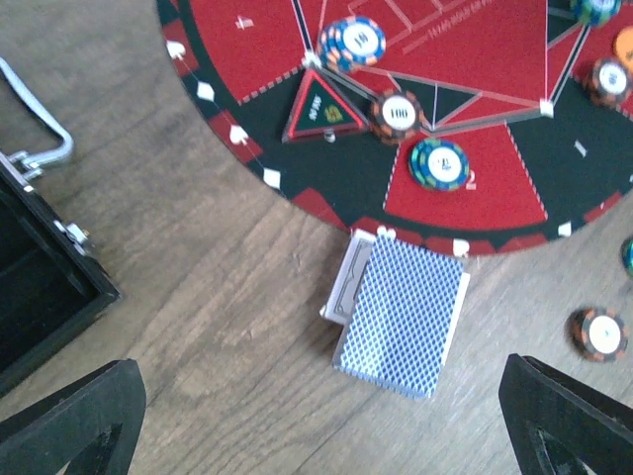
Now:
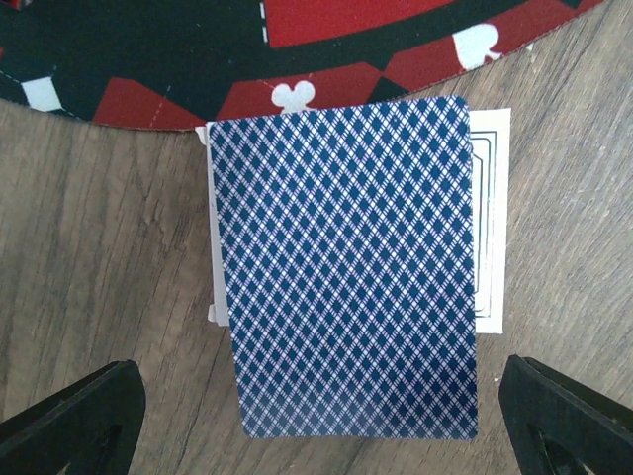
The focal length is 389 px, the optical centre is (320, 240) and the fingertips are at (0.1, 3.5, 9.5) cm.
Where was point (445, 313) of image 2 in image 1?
[434, 346]
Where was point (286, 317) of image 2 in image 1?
[374, 325]
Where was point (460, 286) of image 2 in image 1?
[442, 338]
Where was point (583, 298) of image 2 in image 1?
[473, 369]
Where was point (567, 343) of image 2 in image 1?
[463, 388]
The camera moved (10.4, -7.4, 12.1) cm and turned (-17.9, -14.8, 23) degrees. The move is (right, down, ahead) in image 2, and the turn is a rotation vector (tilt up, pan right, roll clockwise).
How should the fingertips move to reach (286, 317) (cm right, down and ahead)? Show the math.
Same point in image 1: (374, 325)
Lens distortion: small
Without the rotation = (374, 325) rotated by (17.9, 14.8, -23) degrees = (486, 155)
Shift in x = 486 - 286 = 200 px
Pixels from centre = 486 - 320 = 166 px
Depth = (focal length * move right - pixels from centre * move ahead) / shift = (389 * 10.4 - 166 * 12.1) / 200 = (4045.6 - 2008.6) / 200 = 2037 / 200 = 10.2 cm
Right of the camera = (x - centre x) * depth / focal length = (286 - 320) * 10.2 / 389 = -0.9 cm
Down from the camera = (y - centre y) * depth / focal length = (317 - 240) * 10.2 / 389 = 2.0 cm
Offset = (right, down, depth) - fingertips = (-0.9, 2.0, 10.2) - (0.1, 3.5, 9.5) = (-1.0, -1.5, 0.7) cm
Between the fingers? maybe
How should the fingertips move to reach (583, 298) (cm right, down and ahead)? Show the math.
Same point in image 1: (473, 369)
Lens distortion: small
Without the rotation = (473, 369) rotated by (17.9, 14.8, -23) degrees = (617, 156)
Shift in y = 156 - 298 = -142 px
Pixels from centre = 156 - 240 = -84 px
Depth = (focal length * move down - pixels from centre * move ahead) / shift = (389 * (-7.4) - (-84) * 12.1) / (-142) = (-2878.6 - (-1016.4)) / (-142) = -1862.2 / (-142) = 13.1 cm
Right of the camera ~ 9.0 cm
Down from the camera ~ 2.0 cm
Offset = (right, down, depth) - fingertips = (9.0, 2.0, 13.1) - (0.1, 3.5, 9.5) = (8.9, -1.5, 3.6) cm
Between the fingers? no
